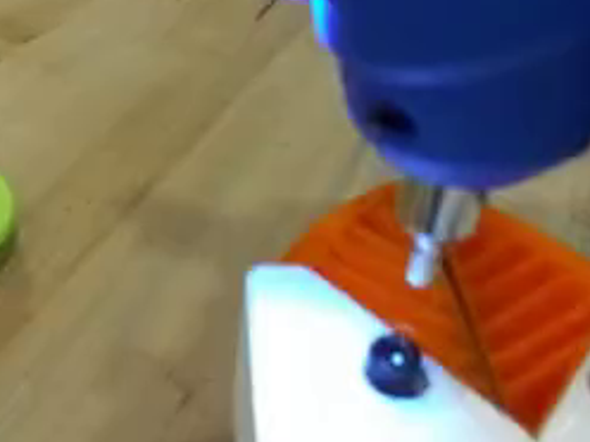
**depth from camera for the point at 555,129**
107 mm from the camera.

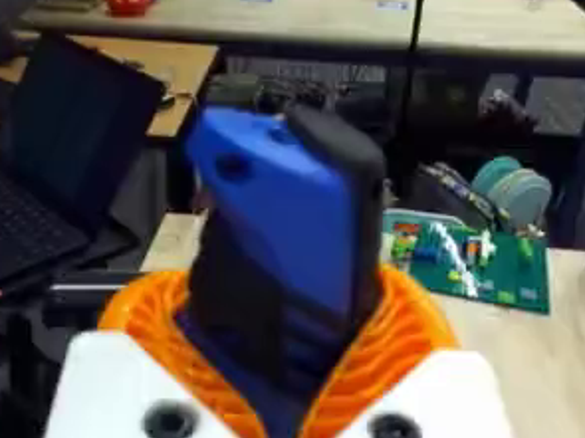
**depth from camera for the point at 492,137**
2317 mm from the camera.

